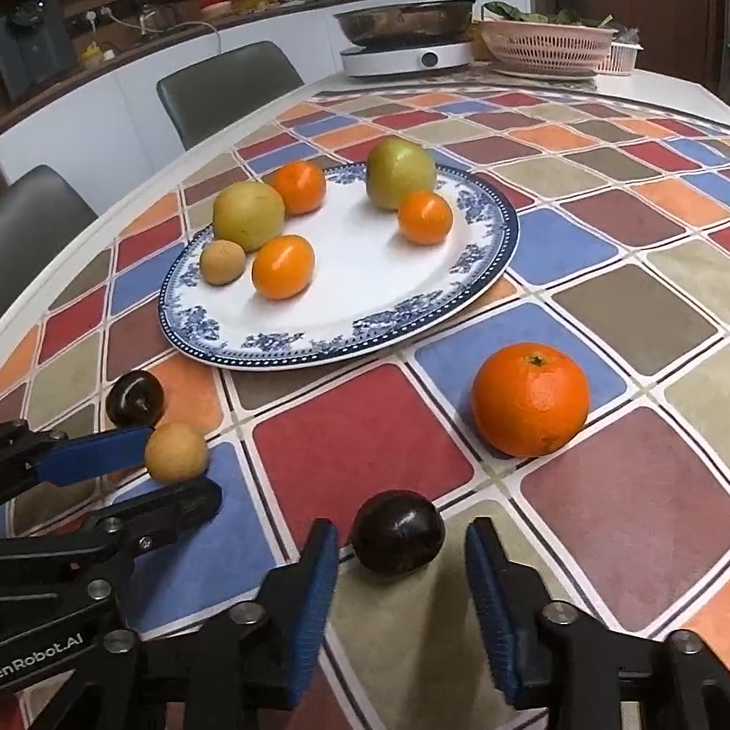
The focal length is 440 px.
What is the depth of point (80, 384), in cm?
21.7
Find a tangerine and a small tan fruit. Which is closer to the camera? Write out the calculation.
Tangerine: pixel (527, 393), depth ≈ 13.2 cm
Small tan fruit: pixel (223, 257), depth ≈ 23.0 cm
Compare the depths: 13.2 < 23.0
Answer: tangerine
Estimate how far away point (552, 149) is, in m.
0.32
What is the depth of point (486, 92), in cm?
48.0
